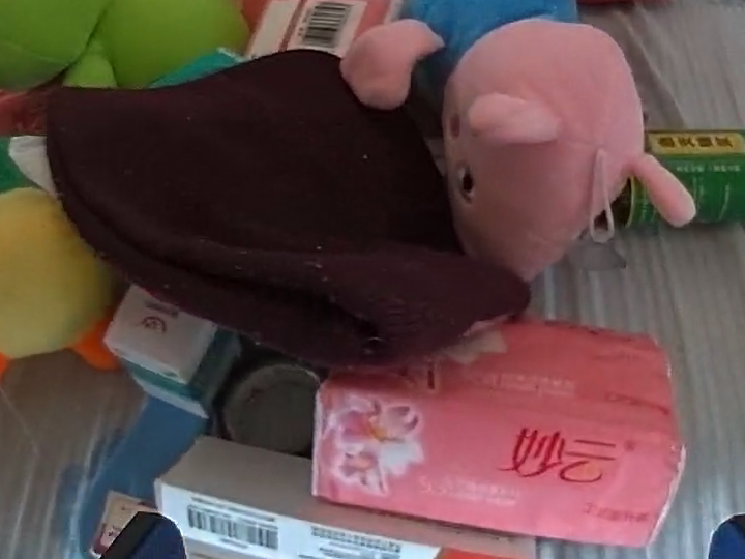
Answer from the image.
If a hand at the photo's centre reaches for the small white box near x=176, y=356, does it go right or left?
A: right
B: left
B: left
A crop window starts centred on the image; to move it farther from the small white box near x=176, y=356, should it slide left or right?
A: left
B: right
B: right
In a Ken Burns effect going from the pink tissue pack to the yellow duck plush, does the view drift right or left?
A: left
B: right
A: left
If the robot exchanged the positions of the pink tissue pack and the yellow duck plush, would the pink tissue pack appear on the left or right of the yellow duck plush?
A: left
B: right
A: left
